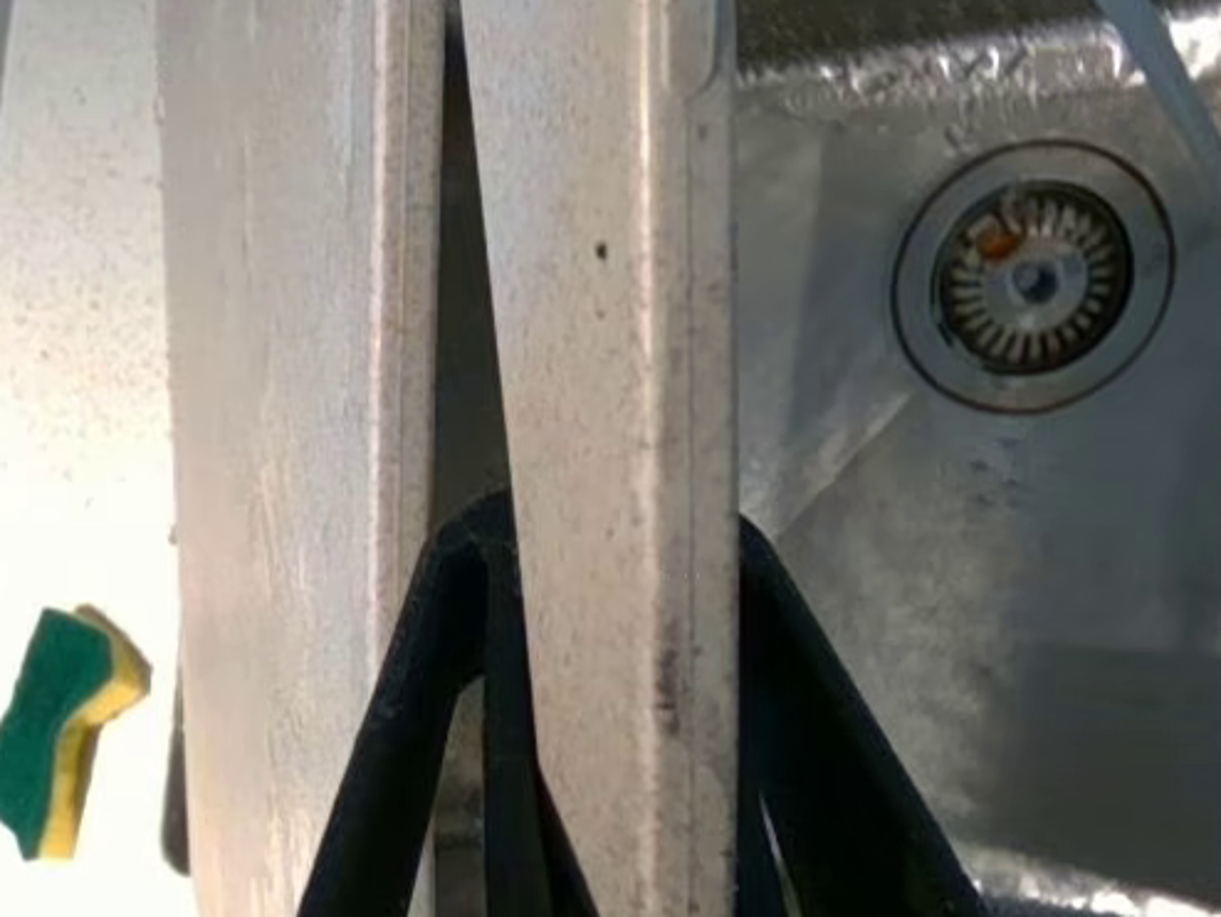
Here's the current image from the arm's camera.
> If a strip of tape covers one side edge of the picture far enough to hide the round drain but not the sponge, which edge is it on: left or right?
right
> If the image is covered over from the bottom upward, is the round drain hidden before the sponge?
no
> Viewed upside down, would the sponge look higher in the photo than the round drain?
yes
> If the sponge were slid straight up to the top edge of the photo, would it still be in the right half?
no
